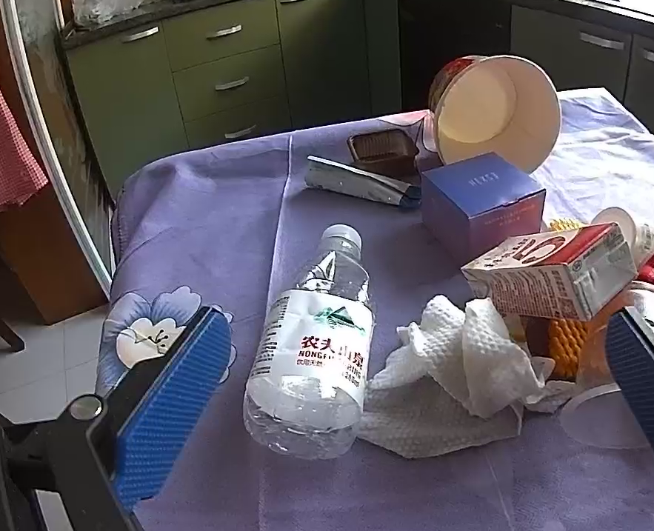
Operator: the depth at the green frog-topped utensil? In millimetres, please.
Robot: Can't see any green frog-topped utensil.
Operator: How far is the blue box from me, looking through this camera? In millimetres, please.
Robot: 330
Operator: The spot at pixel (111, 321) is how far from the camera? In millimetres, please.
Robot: 366
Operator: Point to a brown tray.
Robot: (381, 147)
